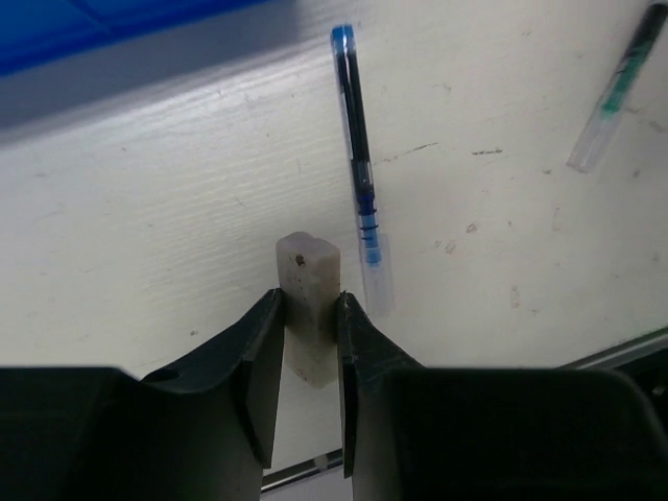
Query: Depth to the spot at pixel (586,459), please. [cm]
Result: 2.9 cm
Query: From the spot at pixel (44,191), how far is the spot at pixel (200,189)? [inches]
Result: 2.7 in
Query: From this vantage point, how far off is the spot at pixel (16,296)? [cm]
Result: 19.3 cm
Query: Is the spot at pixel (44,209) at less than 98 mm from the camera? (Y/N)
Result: N
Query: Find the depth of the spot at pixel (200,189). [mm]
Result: 194 mm
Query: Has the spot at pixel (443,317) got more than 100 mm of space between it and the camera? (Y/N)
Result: Y
